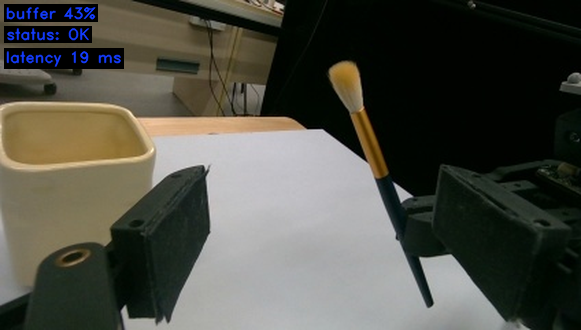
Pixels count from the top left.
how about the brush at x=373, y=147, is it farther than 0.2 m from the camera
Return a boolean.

false

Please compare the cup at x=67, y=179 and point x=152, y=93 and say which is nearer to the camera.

the cup at x=67, y=179

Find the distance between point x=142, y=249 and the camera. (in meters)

0.063 m

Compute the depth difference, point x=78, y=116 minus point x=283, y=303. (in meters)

-0.041 m

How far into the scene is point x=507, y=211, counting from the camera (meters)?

0.068 m

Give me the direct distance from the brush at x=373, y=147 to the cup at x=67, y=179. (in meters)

0.169 m

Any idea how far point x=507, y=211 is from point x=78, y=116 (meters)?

0.267 m

